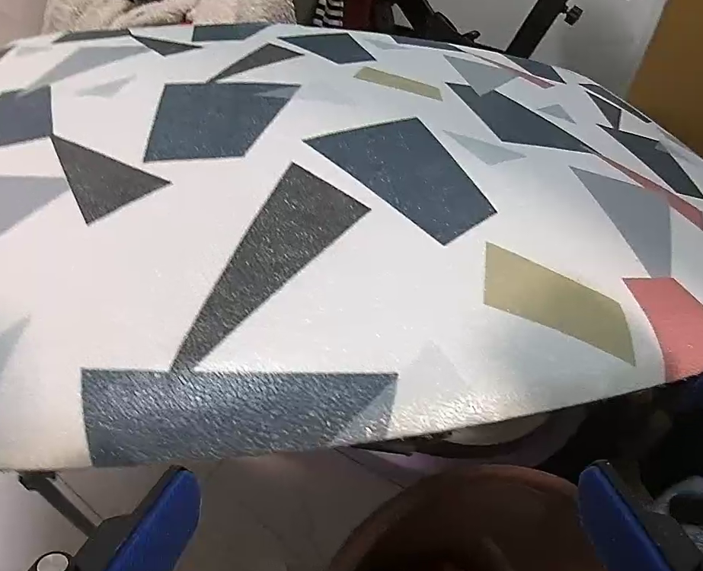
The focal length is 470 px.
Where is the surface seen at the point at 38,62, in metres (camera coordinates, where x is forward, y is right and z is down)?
(0.397, -0.354, -0.259)

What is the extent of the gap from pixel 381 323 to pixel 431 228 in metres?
0.077

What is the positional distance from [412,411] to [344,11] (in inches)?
40.19

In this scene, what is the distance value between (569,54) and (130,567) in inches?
58.51

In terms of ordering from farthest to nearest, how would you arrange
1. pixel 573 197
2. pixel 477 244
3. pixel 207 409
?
pixel 573 197 > pixel 477 244 > pixel 207 409

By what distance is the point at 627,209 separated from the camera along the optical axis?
1.035 feet

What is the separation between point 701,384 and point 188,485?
0.870 ft

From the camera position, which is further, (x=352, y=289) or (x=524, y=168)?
(x=524, y=168)

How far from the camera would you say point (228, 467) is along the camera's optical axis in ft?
2.064

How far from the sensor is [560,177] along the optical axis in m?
0.329

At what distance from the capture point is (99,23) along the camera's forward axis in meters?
0.698

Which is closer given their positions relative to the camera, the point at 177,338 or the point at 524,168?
the point at 177,338

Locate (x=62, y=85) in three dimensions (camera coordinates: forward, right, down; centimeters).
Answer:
(35.0, -27.2, -19.3)

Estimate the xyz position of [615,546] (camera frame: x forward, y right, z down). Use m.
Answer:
(0.079, 0.058, 0.057)

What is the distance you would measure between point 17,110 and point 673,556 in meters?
0.474

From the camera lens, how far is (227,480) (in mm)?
613

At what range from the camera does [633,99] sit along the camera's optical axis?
69.1 centimetres

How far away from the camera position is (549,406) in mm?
185

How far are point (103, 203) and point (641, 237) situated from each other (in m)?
0.344

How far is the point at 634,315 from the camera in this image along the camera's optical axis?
22.3cm

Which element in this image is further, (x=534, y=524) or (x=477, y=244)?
(x=534, y=524)

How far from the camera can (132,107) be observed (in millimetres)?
318

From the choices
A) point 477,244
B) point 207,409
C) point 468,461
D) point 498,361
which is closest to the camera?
point 207,409
